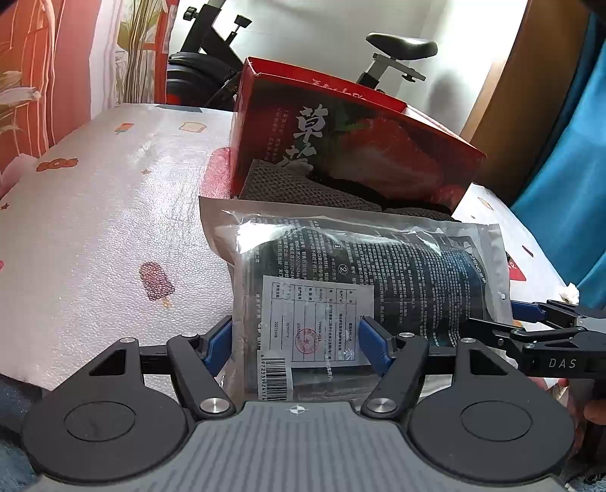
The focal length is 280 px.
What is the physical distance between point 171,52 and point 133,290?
3.281 feet

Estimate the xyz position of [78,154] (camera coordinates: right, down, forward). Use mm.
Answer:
(-276, -124, 258)

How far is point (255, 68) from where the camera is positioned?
35.2 centimetres

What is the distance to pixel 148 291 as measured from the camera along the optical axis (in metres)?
0.170

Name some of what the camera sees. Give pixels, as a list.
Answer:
- sealed plastic pouch [363, 280]

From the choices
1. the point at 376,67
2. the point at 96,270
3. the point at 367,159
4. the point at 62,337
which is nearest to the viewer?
the point at 62,337

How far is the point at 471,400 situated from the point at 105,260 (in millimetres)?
222

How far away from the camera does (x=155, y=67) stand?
1.669ft

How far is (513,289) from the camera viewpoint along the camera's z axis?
0.308m

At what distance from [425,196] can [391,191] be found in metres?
0.051

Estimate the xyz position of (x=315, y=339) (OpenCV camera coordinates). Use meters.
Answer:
(0.008, 0.039, 0.127)

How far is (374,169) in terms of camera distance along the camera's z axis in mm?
274

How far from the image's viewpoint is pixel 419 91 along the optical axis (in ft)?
2.858

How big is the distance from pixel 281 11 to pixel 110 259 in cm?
110.0

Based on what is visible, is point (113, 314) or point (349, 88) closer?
point (113, 314)

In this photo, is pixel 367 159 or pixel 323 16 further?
pixel 323 16

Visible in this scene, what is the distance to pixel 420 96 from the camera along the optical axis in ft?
2.857

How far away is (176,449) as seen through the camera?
4.3 cm
